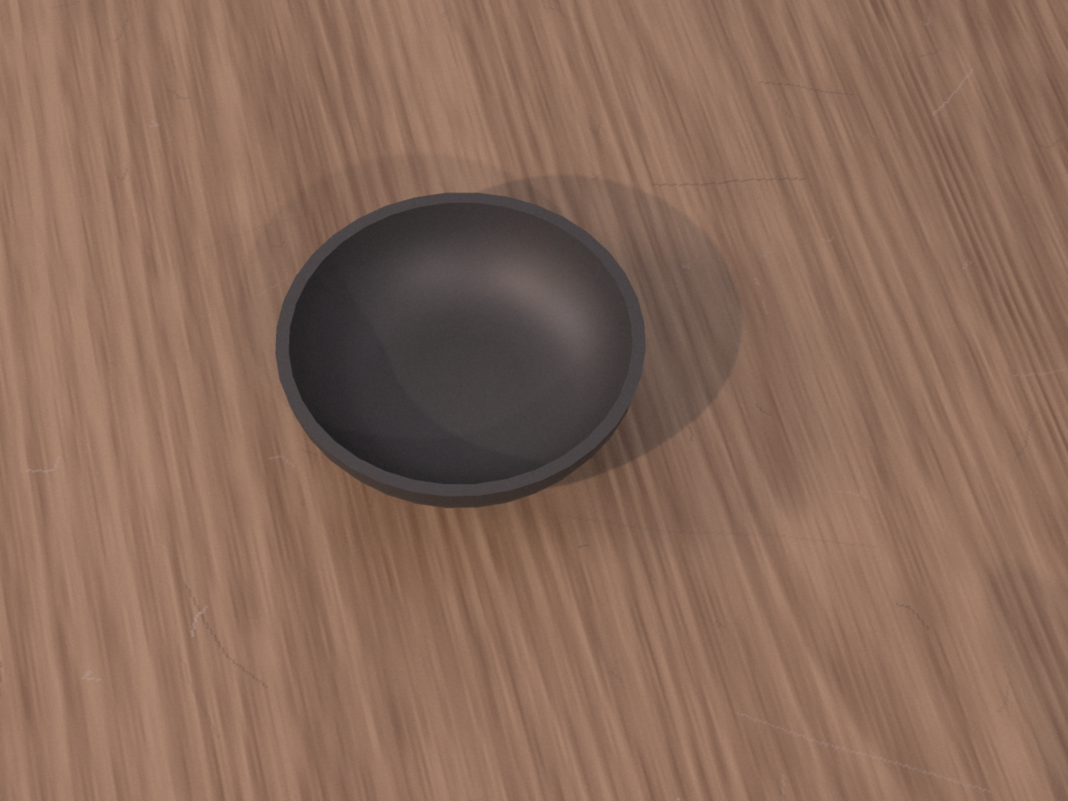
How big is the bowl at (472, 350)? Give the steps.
Actual span ≈ 8.2 cm
Edges: (275, 350), (644, 350)
Span in pixels = 644 − 275 = 369 px
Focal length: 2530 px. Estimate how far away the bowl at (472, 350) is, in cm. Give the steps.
Distance = focal length × actual span ÷ span in pixels = 2530 × 8.2 ÷ 369 = 56.2 cm
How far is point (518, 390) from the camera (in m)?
0.583
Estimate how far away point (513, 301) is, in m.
0.595
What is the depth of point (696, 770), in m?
0.535
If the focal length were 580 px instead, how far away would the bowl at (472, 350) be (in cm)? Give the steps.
Distance = focal length × actual span ÷ span in pixels = 580 × 8.2 ÷ 369 = 12.9 cm
